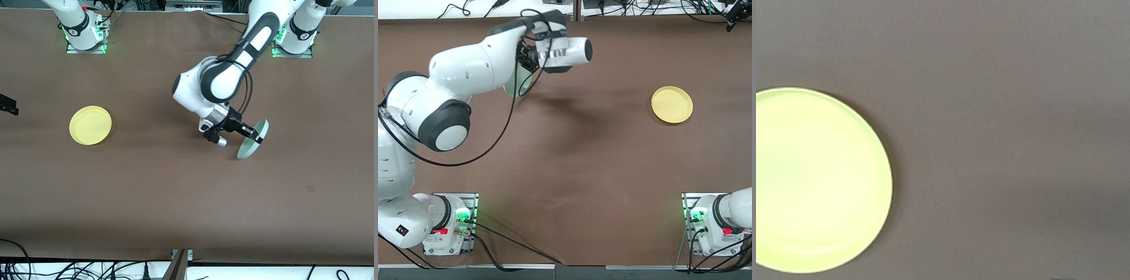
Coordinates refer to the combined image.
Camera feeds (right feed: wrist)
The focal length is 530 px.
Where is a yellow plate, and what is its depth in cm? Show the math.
Position in the image: (797, 181)
Edge pixels: (795, 87), (795, 272)
Apparent size = 272 − 87 = 185 px
Physical size ≈ 18.5 cm
Depth = focal length × physical size ÷ apparent size = 530 × 18.5 ÷ 185 = 53.0 cm
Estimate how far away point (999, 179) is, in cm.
51.0
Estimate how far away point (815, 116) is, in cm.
49.7
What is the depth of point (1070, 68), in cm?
48.8
